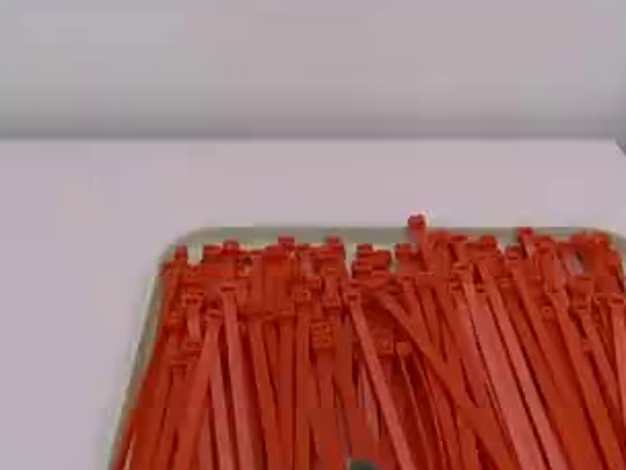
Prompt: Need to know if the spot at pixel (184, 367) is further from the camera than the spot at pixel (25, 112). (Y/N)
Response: N.

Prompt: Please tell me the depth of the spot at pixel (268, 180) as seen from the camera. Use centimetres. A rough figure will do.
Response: 52 centimeters.

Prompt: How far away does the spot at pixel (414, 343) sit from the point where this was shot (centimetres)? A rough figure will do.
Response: 36 centimeters.

